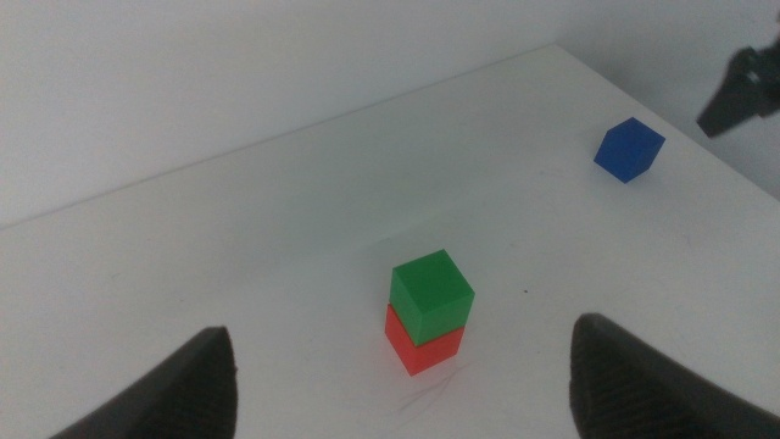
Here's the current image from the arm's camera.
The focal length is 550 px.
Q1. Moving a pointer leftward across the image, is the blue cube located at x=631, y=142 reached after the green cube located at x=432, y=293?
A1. no

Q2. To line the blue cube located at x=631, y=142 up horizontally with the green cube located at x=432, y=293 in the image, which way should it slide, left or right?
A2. left

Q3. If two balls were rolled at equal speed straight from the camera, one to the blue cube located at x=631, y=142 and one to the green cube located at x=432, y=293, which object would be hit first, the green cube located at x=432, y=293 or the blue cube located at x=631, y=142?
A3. the green cube

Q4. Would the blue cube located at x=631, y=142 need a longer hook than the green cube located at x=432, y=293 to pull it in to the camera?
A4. yes

